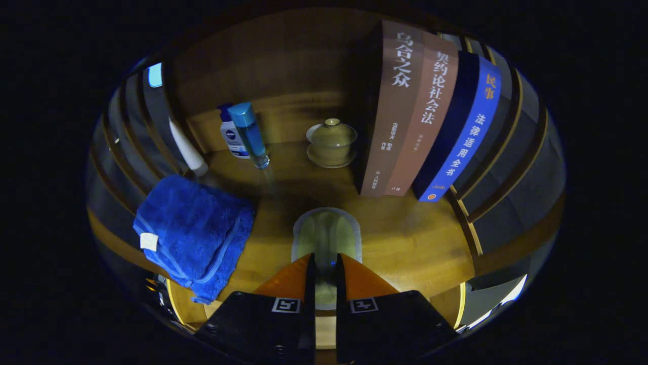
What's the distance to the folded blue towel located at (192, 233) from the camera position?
Approx. 13.6 cm.
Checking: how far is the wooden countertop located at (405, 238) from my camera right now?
Approx. 19.4 cm.
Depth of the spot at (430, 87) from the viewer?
Approx. 9.7 cm.
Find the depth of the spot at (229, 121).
Approx. 22.2 cm.
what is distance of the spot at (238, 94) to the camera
Approx. 22.2 cm.
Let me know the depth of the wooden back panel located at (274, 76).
Approx. 20.6 cm.
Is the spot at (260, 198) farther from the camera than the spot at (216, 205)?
Yes.
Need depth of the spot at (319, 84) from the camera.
Approx. 22.8 cm.
